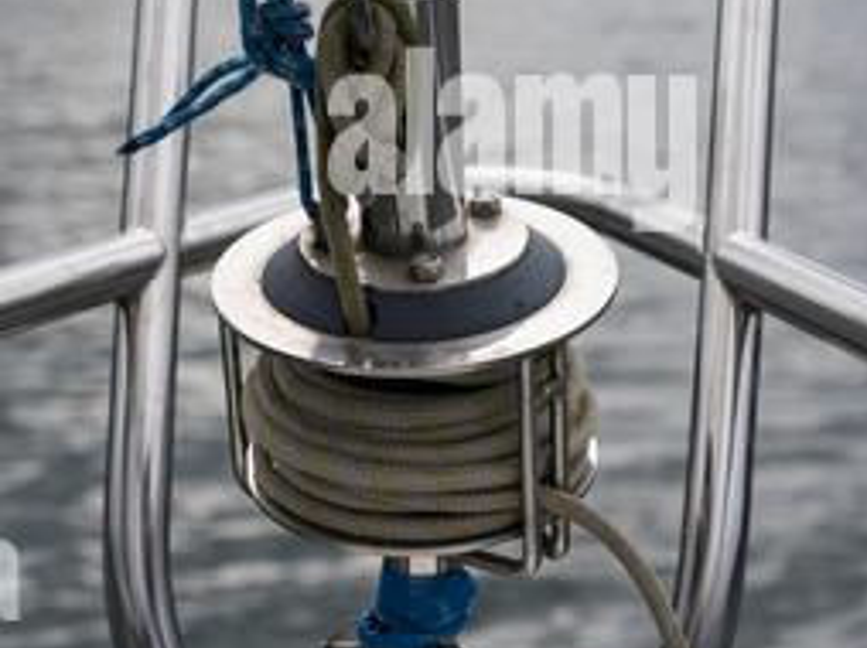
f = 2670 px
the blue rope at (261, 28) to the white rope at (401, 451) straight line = 184 millimeters
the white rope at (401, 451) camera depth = 1106 millimeters
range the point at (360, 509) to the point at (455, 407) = 58 millimeters
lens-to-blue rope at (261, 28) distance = 1089 millimeters
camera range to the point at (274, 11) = 1086 millimeters
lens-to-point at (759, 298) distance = 1312 millimeters
